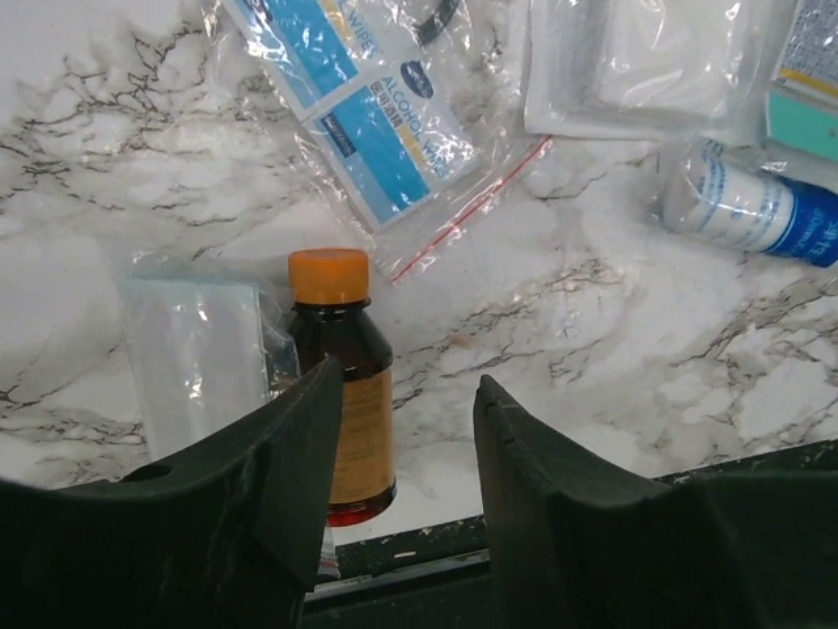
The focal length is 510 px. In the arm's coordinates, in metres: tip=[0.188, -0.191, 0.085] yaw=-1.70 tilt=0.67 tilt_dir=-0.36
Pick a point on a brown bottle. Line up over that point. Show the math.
Brown bottle: pixel (330, 278)
Where the gripper would land: (385, 349)
Gap right in the picture ≈ -0.019 m
Gap up in the picture ≈ 0.027 m
Picture right, in the arm's axes = (cos(yaw), sin(yaw)) = (cos(-1.70), sin(-1.70)) = (-0.129, -0.992)
Picture up, in the arm's axes = (-sin(yaw), cos(yaw)) = (0.992, -0.129)
Move = gap right × picture right + gap up × picture up = -0.019 × (-0.129, -0.992) + 0.027 × (0.992, -0.129) = (0.029, 0.015) m
Target = tip + move = (0.188, -0.191) + (0.029, 0.015) = (0.217, -0.176) m
Length of the move = √(0.029² + 0.015²) = 0.033 m
Lined up already (within 0.02 m)? 0.033 ≥ 0.02, so no
